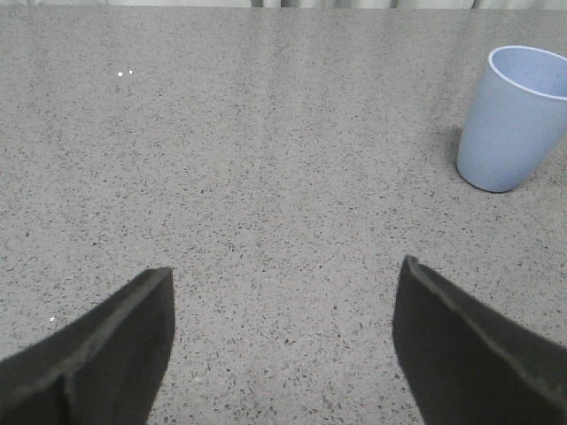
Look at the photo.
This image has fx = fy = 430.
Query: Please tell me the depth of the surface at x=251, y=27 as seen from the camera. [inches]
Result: roughly 22.8 inches
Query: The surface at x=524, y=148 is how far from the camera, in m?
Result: roughly 0.338 meters
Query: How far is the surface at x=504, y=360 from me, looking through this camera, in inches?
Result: roughly 2.8 inches
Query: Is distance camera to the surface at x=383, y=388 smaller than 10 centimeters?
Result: no
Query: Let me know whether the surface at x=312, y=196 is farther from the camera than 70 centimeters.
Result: no
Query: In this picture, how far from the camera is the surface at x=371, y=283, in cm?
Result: roughly 30.4 centimeters
